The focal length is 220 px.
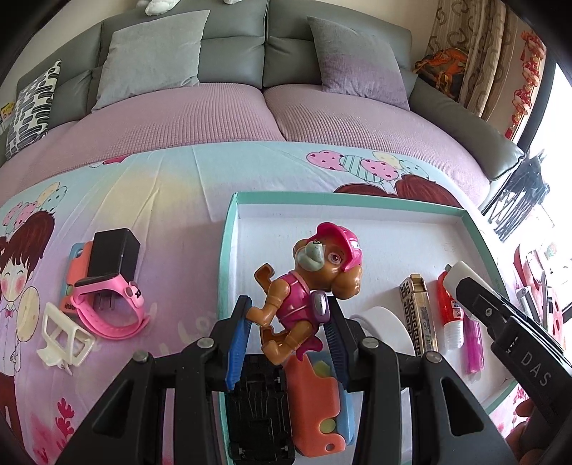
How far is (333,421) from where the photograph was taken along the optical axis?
0.310 ft

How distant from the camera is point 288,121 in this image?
43.2 centimetres

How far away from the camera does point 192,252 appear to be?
17.3 cm

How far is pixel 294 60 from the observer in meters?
0.606

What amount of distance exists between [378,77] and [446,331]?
844 mm

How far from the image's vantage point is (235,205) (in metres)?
0.176

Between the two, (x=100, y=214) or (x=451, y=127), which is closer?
(x=100, y=214)

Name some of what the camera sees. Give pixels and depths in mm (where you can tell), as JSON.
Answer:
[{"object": "white hair clip", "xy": [64, 336]}, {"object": "white tape roll", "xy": [383, 322], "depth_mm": 108}, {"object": "pink watch", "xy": [107, 308], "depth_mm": 129}, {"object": "shallow teal-rimmed box", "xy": [358, 200], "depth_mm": 195}, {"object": "black toy car", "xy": [257, 411], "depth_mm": 92}, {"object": "toy dog", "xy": [311, 283], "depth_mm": 111}]

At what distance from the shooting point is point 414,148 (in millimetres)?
415

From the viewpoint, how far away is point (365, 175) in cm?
27.0

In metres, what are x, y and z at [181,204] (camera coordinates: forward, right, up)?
(0.202, -0.105, 0.043)

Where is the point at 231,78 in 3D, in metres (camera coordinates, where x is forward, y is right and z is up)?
(0.614, -0.195, 0.616)

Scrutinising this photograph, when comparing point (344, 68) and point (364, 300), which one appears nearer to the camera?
point (364, 300)

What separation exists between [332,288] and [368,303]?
0.070 m

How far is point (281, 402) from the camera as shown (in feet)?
0.319

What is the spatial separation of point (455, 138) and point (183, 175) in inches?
37.31

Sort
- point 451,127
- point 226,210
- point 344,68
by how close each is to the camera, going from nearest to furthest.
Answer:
point 226,210, point 344,68, point 451,127
